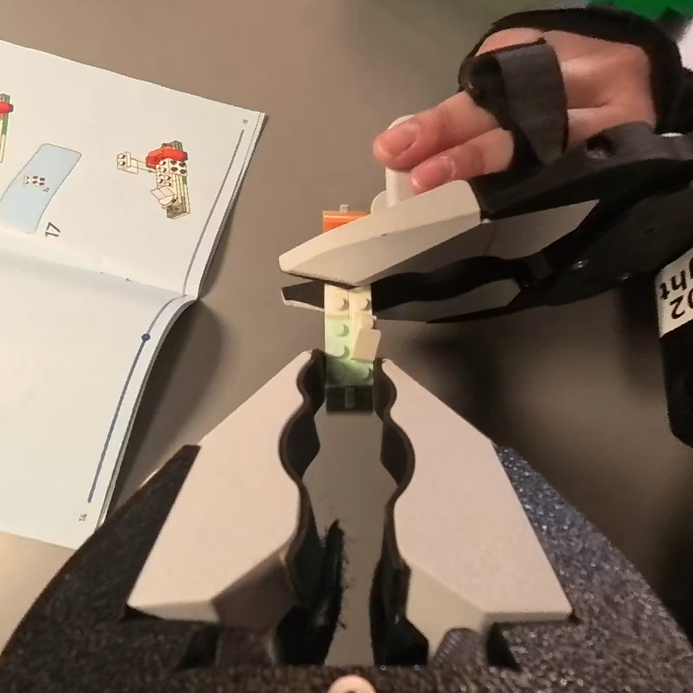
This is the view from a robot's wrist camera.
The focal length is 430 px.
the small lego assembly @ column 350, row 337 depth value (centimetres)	14.8
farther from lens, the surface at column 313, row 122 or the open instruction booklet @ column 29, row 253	surface at column 313, row 122
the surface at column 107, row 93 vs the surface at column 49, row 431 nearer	surface at column 49, row 431
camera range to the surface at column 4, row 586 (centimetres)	14.9
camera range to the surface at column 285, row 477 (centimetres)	8.4
